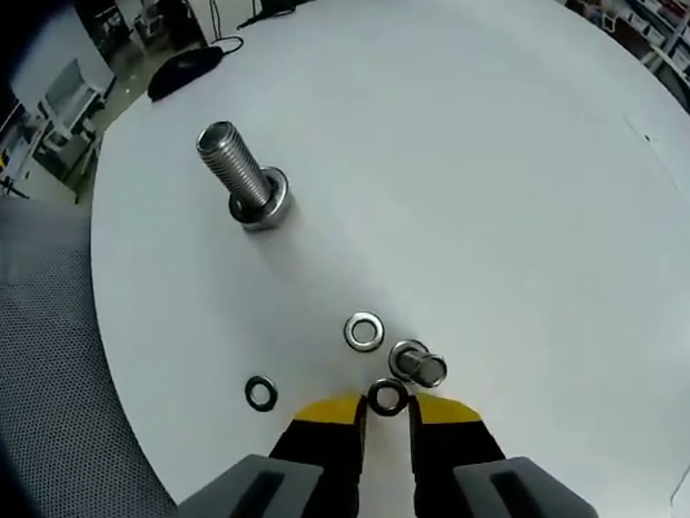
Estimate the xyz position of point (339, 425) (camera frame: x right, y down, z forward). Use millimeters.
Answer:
(-3, 54, 77)

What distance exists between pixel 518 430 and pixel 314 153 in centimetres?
20.4

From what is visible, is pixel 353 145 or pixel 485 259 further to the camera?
pixel 353 145

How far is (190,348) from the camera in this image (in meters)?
0.14

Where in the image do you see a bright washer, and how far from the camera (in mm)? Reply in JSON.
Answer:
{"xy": [363, 331], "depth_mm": 128}

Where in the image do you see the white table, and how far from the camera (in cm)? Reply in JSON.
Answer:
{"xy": [489, 162], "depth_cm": 15.1}

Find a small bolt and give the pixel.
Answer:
(419, 364)

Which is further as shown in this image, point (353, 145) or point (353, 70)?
point (353, 70)

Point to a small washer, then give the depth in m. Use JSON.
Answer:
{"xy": [386, 397], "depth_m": 0.116}

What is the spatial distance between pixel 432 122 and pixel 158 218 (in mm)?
213

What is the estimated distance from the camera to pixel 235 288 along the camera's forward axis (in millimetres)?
145

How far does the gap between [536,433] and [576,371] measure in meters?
0.04

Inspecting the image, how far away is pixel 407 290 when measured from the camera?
132 millimetres

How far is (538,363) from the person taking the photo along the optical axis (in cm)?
10.9

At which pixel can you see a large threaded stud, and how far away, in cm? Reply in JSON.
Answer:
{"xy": [243, 175], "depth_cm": 11.6}

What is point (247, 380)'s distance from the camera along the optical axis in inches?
5.04

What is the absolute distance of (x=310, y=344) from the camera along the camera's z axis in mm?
130

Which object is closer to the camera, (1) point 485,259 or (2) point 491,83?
(1) point 485,259

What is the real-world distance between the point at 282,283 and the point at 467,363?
0.10m

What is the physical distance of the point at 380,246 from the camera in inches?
5.56

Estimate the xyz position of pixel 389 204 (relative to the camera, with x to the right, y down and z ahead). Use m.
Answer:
(0.024, -0.030, 0.148)

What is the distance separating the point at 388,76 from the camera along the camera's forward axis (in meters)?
0.19

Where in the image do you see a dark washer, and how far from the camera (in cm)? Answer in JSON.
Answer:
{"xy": [260, 392], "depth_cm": 12.5}
